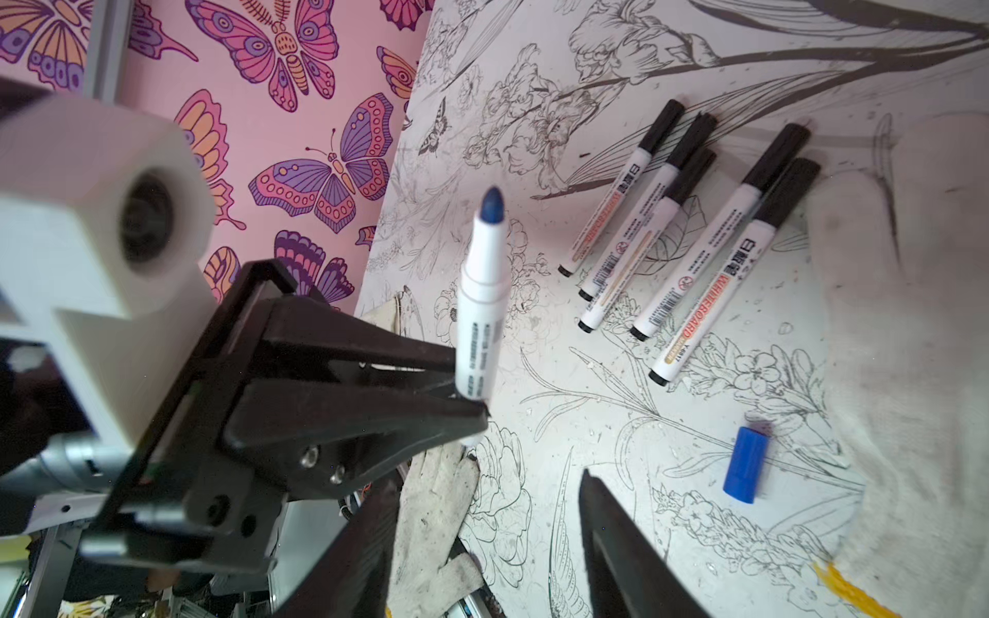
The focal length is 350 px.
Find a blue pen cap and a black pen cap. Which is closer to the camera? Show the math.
Blue pen cap: at (750, 443), depth ≈ 18.1 cm
Black pen cap: at (675, 108), depth ≈ 23.9 cm
Depths: 18.1 < 23.9
Answer: blue pen cap
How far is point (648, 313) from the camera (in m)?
0.231
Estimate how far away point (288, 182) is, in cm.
62.3
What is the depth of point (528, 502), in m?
0.298
